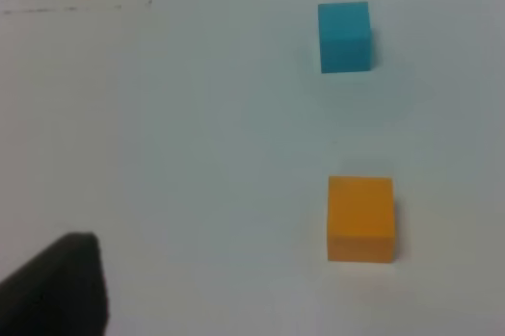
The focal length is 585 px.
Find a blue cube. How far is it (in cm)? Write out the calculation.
Position in the image: (344, 36)
Opposite edges: (344, 3), (347, 71)
Apparent size = √((347 − 344)² + (71 − 3)²) = 68 px
Physical size ≈ 5.4 cm
Depth = focal length × physical size / apparent size = 585 × 5.4 / 68 = 46.5 cm
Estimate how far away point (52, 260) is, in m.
0.102
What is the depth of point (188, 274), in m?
0.365
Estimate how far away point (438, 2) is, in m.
0.523
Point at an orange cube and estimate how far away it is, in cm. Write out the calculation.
Position in the image: (360, 219)
Opposite edges: (361, 177), (361, 262)
Apparent size = 262 − 177 = 85 px
Physical size ≈ 5.2 cm
Depth = focal length × physical size / apparent size = 585 × 5.2 / 85 = 35.8 cm
